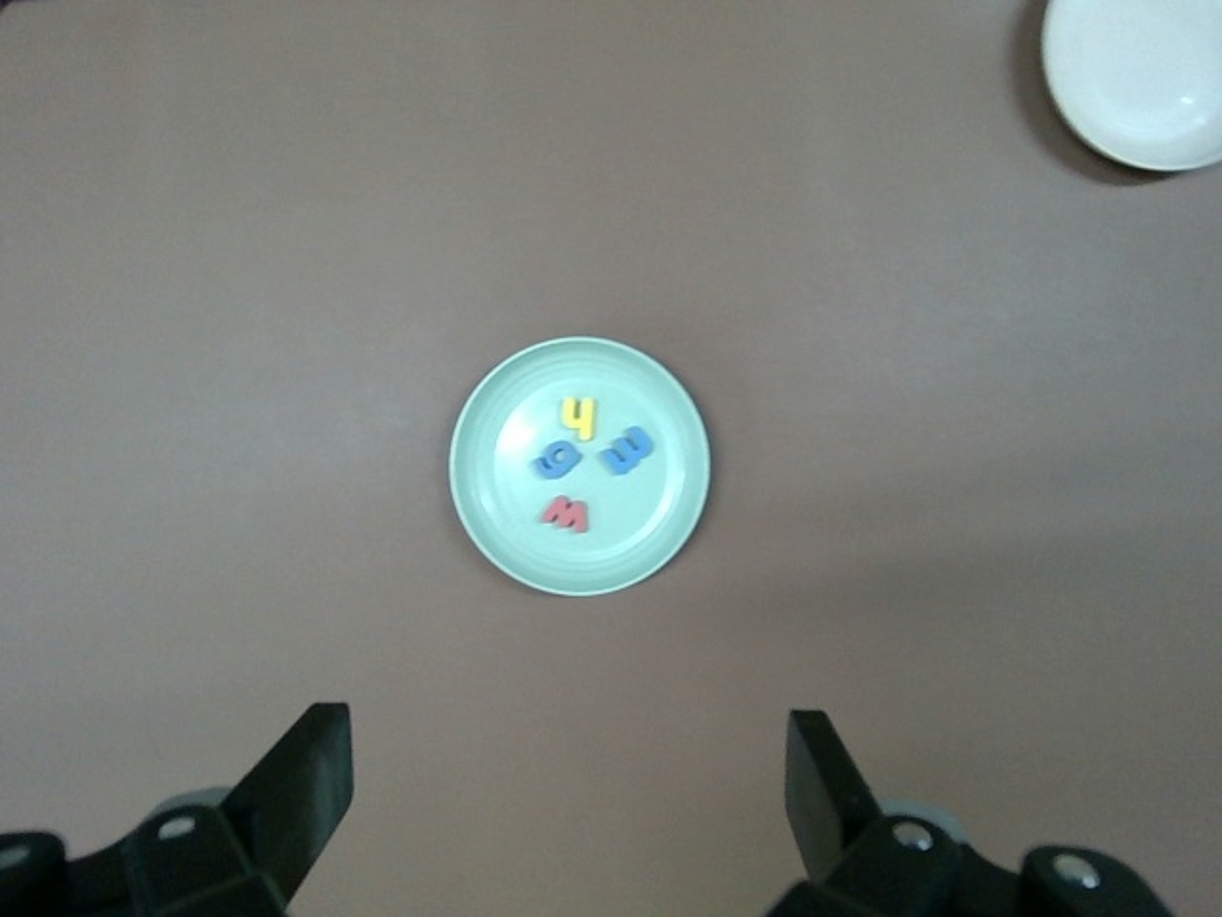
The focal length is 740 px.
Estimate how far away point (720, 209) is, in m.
0.595
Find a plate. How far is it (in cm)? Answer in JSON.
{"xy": [579, 449], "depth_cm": 59.2}
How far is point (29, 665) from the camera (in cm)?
59.2
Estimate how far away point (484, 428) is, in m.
0.585
